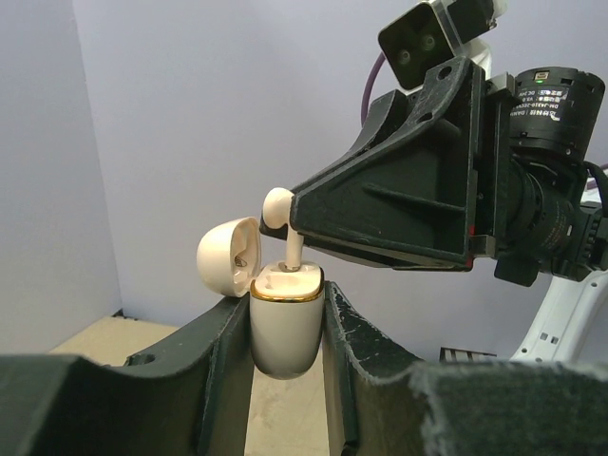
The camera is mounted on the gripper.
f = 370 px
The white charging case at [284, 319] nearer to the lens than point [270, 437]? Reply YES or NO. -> YES
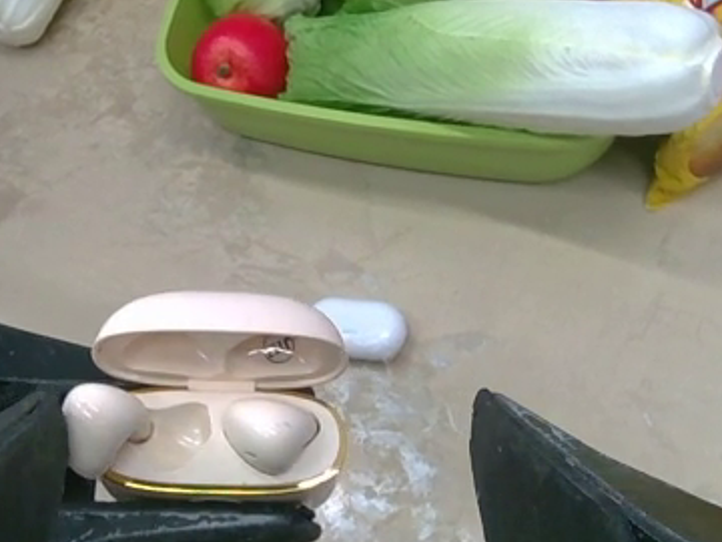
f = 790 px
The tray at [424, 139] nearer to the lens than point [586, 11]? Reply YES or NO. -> NO
